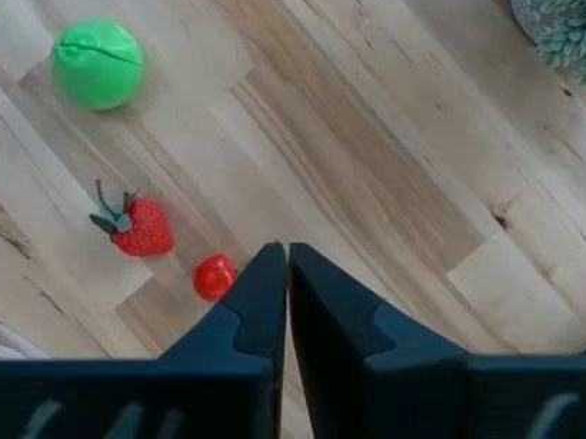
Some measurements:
Q1. If a printer prints this photo starting from its bottom edge, which of the green round near (96, 47) or the strawberry near (137, 229) gets printed first?
A1. The strawberry

Q2. Would the right arm have the shorter reach to the strawberry near (137, 229), if arms stood at the photo's left and right edges?
A2. No

